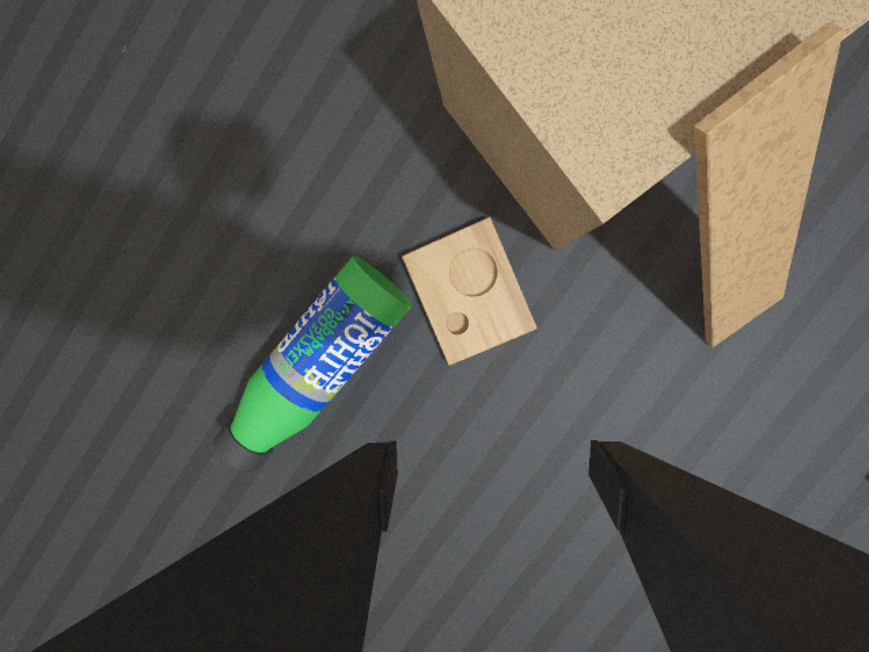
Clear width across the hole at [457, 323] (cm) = 1.3
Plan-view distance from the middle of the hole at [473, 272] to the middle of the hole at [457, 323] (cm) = 3.0
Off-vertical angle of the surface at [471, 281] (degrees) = 90
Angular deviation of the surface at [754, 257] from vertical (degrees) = 37
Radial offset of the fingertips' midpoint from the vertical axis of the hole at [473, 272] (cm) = 4.8
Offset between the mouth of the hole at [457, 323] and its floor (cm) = 0.7
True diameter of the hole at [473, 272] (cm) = 2.7
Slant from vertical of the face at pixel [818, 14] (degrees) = 90
